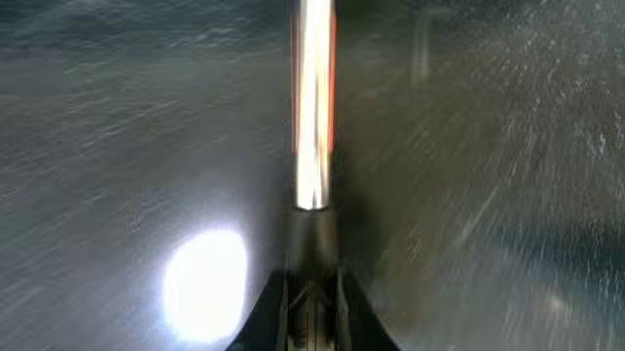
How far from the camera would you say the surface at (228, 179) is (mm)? 114 millimetres from the camera.
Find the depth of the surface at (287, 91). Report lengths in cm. That's 11.0 centimetres.
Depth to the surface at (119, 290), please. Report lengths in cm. I'd estimate 11.7 centimetres.
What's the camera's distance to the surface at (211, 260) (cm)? Somewhere near 11.6 centimetres.
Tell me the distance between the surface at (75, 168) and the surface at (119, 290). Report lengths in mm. approx 48 millimetres
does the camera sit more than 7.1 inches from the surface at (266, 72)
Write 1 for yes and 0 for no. 0
